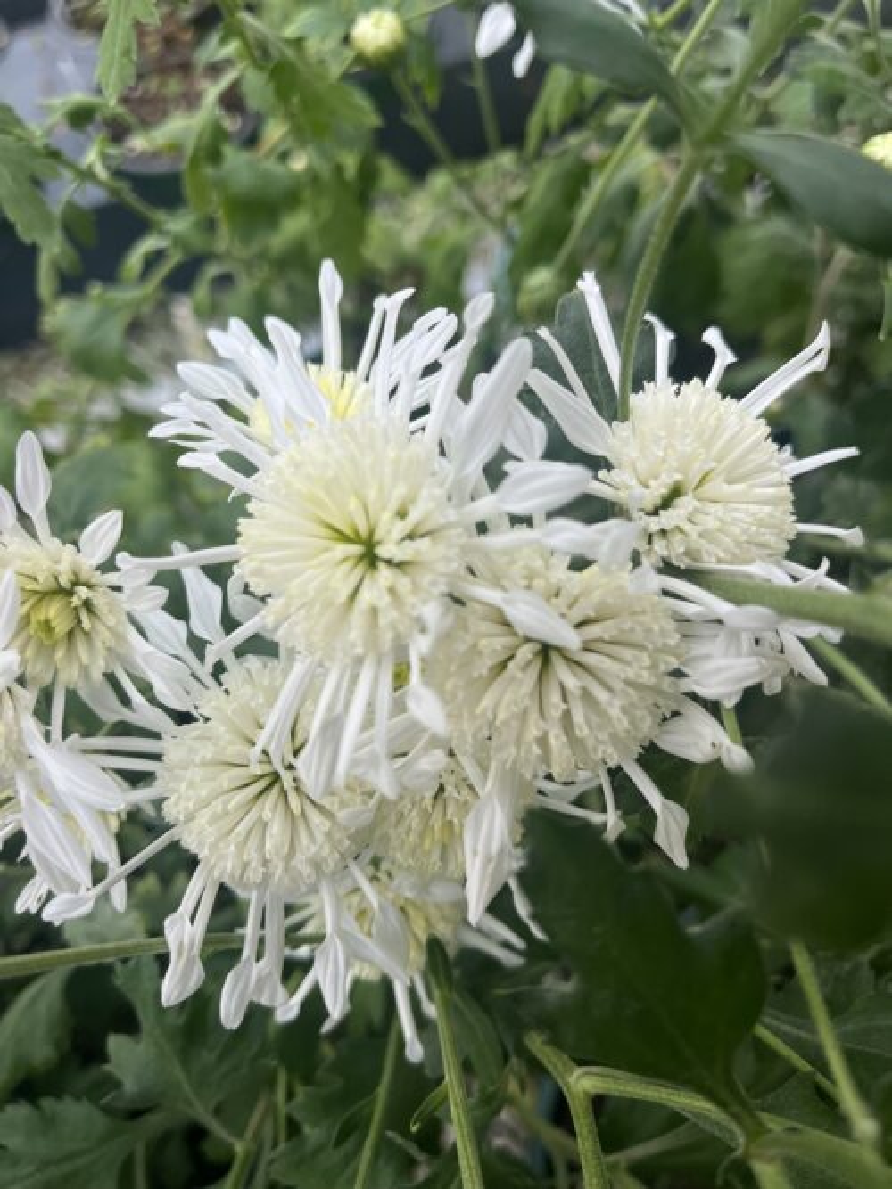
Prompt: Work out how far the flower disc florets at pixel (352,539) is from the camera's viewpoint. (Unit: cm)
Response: I'd estimate 25.4 cm.

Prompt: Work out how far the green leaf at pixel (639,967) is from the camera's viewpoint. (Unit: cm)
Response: I'd estimate 24.4 cm.

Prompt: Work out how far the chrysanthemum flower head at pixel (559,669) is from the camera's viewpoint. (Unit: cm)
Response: I'd estimate 25.3 cm.

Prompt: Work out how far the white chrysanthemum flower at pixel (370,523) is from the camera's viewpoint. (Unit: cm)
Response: I'd estimate 25.2 cm.

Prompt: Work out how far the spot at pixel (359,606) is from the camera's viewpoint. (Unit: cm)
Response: I'd estimate 24.8 cm.

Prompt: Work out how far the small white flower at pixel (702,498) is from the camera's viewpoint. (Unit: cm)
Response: I'd estimate 27.0 cm.

